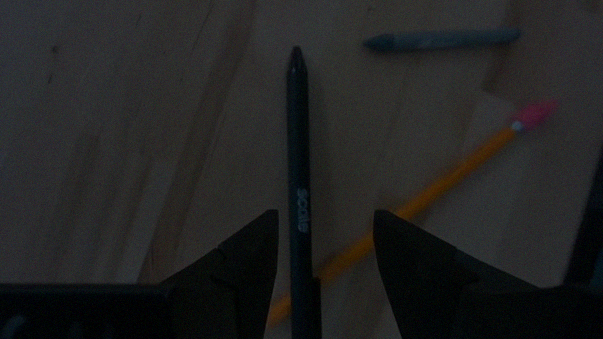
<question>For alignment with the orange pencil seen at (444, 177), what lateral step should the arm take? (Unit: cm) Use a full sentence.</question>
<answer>The sideways correction needed to align the end effector with the orange pencil seen at (444, 177) is 6 centimeters right.</answer>
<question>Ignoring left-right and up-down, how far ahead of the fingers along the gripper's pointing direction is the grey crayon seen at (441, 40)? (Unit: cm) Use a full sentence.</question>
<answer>In the gripper's forward direction, the gap from the tips to the grey crayon seen at (441, 40) measures 7 centimeters.</answer>
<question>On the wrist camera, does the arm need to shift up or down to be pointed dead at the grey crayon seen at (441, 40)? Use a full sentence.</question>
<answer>Going by the hand-eye camera, the hand must shift toward the grey crayon seen at (441, 40) up.</answer>
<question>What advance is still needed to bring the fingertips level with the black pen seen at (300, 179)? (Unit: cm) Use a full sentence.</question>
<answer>In the gripper's forward direction, the gap from the tips to the black pen seen at (300, 179) measures 3 centimeters.</answer>
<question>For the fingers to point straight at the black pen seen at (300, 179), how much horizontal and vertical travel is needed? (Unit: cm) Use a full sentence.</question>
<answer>In the plane normal to the approach direction, the tool must move to align with the black pen seen at (300, 179) by 1 centimeter left and 1 centimeter up.</answer>
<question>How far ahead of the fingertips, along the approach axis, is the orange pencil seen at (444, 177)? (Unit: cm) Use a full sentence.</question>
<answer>The axial distance from the jaws to the orange pencil seen at (444, 177) is 5 centimeters.</answer>
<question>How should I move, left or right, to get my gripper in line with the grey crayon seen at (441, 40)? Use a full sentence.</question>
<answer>Relative to the end effector, the grey crayon seen at (441, 40) falls on the right.</answer>
